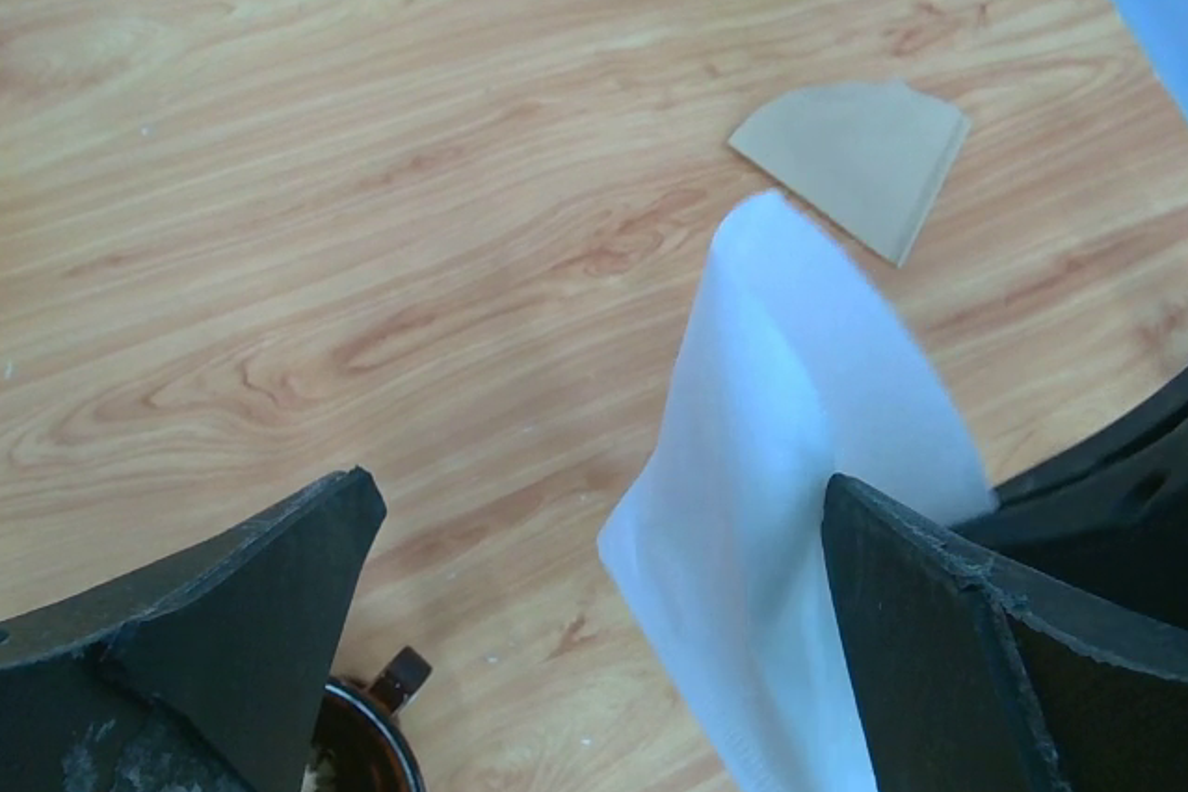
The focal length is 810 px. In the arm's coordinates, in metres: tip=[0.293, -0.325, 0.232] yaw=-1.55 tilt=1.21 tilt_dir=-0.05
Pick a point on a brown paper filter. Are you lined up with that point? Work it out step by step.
Brown paper filter: pixel (858, 155)
Spot straight below the gripper: (498, 583)
Gap right in the picture ≈ 0.189 m
Gap up in the picture ≈ 0.240 m
Picture right, in the arm's axes = (cos(yaw), sin(yaw)) = (cos(-1.55), sin(-1.55)) = (0.021, -1.000)
Picture up, in the arm's axes = (-sin(yaw), cos(yaw)) = (1.000, 0.021)
Move = gap right × picture right + gap up × picture up = 0.189 × (0.021, -1.000) + 0.240 × (1.000, 0.021) = (0.244, -0.184) m
New position = tip + move = (0.293, -0.325) + (0.244, -0.184) = (0.537, -0.509) m
Distance to move = √(0.244² + (-0.184)²) = 0.306 m
Lined up (within 0.02 m)? 0.306 ≥ 0.02, so no
